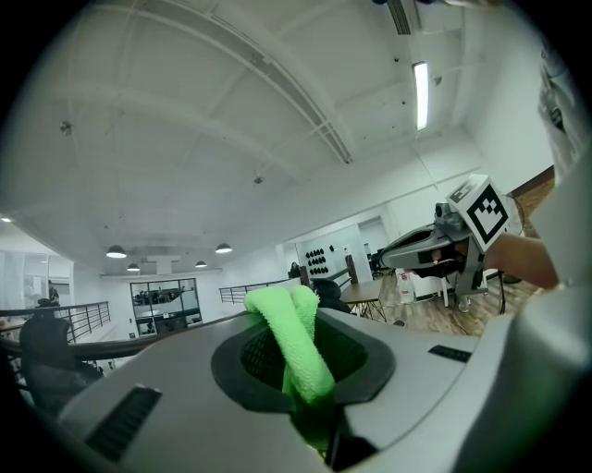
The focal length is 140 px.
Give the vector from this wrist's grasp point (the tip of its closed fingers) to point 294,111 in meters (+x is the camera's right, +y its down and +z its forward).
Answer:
(-0.060, -2.202, 1.794)

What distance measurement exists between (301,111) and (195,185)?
119.04 inches

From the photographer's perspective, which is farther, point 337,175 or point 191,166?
point 337,175

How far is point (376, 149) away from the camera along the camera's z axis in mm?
2783

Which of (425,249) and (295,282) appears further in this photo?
(295,282)

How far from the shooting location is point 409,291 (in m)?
2.438

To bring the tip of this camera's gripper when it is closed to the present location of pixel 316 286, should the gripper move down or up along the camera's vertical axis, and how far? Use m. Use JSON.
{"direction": "down", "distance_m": 0.344}

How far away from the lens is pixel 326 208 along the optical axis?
11.562 feet

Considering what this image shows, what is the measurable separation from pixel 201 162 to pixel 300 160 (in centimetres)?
226.4

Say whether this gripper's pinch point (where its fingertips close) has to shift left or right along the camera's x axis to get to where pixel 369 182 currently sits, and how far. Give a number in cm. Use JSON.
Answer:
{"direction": "right", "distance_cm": 167.8}

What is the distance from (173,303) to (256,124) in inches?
338.70

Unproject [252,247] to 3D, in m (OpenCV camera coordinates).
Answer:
(-1.738, 0.389, 5.166)

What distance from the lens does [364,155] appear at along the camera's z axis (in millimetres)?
2961

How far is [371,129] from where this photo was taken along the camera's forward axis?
233.1 cm

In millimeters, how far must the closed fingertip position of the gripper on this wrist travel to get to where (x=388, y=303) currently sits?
3724

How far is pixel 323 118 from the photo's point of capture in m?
1.895

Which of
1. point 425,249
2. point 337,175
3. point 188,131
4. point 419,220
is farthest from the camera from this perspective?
point 337,175

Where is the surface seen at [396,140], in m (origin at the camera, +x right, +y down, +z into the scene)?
(2.338, -2.287, 2.511)

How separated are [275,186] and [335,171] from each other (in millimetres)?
1755

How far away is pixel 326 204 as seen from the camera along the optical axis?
354.5cm

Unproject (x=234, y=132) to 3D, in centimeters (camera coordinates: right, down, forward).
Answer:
(-113.7, -188.6, 204.3)

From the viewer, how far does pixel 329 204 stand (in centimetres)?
348.7

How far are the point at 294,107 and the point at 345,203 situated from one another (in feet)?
7.588

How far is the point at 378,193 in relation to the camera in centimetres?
283.9

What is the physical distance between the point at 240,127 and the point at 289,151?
44.88 inches

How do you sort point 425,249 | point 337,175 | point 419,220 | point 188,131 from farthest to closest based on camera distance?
1. point 337,175
2. point 419,220
3. point 188,131
4. point 425,249

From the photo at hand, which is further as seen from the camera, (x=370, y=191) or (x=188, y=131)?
(x=370, y=191)
